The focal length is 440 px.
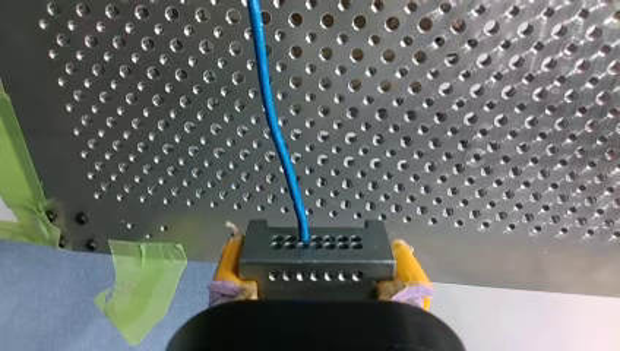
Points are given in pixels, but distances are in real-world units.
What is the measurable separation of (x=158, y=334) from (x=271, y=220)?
261mm

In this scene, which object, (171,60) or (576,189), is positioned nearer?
(171,60)

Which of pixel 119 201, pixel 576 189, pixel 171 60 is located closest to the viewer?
pixel 171 60

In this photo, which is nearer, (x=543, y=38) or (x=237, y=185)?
(x=543, y=38)

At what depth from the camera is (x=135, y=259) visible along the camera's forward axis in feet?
1.34

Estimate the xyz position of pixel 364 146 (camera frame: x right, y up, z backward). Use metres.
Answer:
(0.039, 0.030, -0.321)

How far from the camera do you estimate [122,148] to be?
34.2cm

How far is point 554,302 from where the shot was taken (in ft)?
1.35

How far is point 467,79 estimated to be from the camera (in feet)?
0.93

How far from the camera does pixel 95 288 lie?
53.6cm

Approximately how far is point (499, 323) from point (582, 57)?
0.29 meters

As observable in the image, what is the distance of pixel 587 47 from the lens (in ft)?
0.87

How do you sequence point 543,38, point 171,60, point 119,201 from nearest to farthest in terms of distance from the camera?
point 543,38 → point 171,60 → point 119,201

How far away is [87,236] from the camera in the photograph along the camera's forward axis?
0.40 metres

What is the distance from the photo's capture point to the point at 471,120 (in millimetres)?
301

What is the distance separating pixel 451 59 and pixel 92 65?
24.2 cm

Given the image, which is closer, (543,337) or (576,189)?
(576,189)

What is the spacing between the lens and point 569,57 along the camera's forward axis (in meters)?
0.27

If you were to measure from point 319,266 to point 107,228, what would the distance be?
0.33 metres

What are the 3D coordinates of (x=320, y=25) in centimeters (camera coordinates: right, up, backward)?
(0.6, 10.1, -27.5)

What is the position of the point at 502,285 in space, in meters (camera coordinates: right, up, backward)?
(0.162, -0.084, -0.377)

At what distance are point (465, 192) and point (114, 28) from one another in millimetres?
270

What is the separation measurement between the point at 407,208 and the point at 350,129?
0.265 ft
